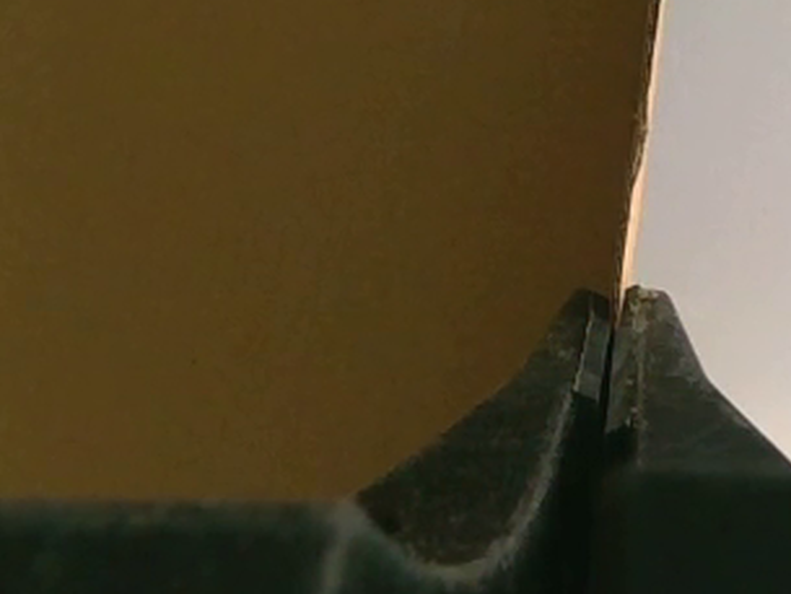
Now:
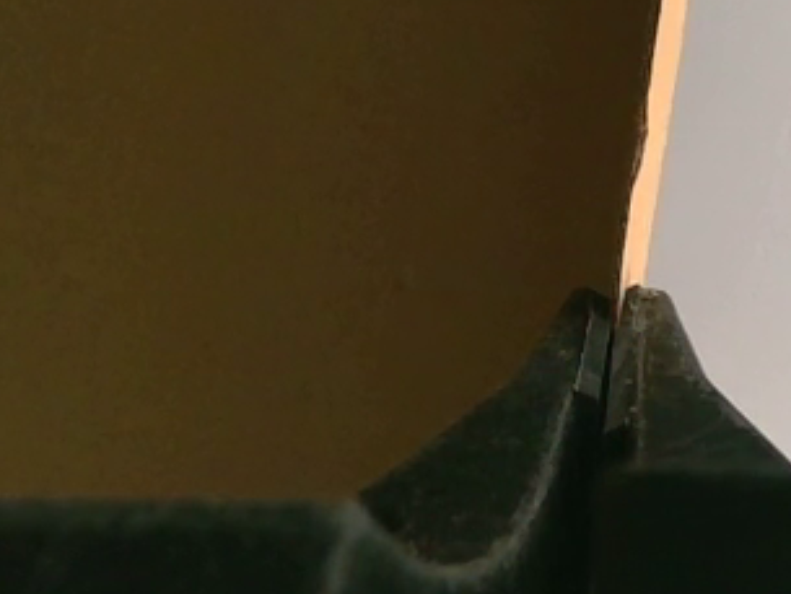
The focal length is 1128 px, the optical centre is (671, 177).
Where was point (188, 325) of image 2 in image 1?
[201, 148]
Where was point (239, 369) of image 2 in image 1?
[248, 188]
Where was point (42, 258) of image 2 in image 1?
[69, 87]
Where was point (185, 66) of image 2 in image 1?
out of view
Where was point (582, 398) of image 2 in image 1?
on the gripper
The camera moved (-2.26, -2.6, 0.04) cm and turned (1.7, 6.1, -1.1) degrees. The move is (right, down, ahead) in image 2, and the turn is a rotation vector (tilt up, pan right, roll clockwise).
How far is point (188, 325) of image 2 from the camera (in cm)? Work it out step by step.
In image 1: (201, 148)
Lens distortion: small
Corrected for the turn = (201, 148) rotated by (-1.7, -6.1, 1.1) degrees = (54, 170)
Disparity in y = 170 - 325 = -155 px
Pixels from centre = 170 - 177 = -7 px
Depth = (focal length * move down - pixels from centre * move ahead) / disparity = (1128 * (-2.6) - (-7) * 0.04) / (-155) = (-2932.8 - (-0.28)) / (-155) = -2932.52 / (-155) = 18.9 cm
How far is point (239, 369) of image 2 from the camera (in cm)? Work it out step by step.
In image 1: (248, 188)
Lens distortion: small
Corrected for the turn = (248, 188) rotated by (-1.7, -6.1, 1.1) degrees = (104, 213)
Disparity in y = 213 - 369 = -156 px
Pixels from centre = 213 - 177 = 36 px
Depth = (focal length * move down - pixels from centre * move ahead) / disparity = (1128 * (-2.6) - 36 * 0.04) / (-156) = (-2932.8 - 1.44) / (-156) = -2934.24 / (-156) = 18.8 cm
